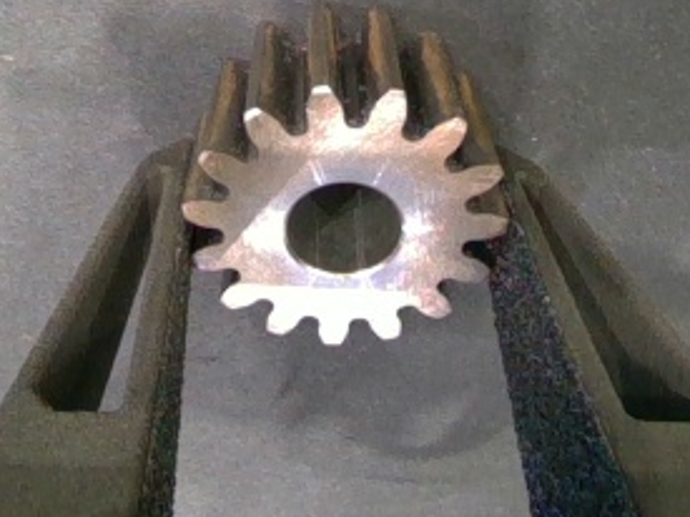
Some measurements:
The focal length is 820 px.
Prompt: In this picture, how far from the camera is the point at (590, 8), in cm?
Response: 11.2 cm

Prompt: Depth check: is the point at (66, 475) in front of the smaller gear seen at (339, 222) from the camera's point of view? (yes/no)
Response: yes

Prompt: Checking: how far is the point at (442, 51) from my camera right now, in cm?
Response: 11.0 cm

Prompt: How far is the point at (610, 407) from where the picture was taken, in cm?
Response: 8.1 cm

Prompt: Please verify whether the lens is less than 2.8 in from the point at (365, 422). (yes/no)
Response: no

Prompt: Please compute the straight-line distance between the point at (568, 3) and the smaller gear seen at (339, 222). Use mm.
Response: 43 mm

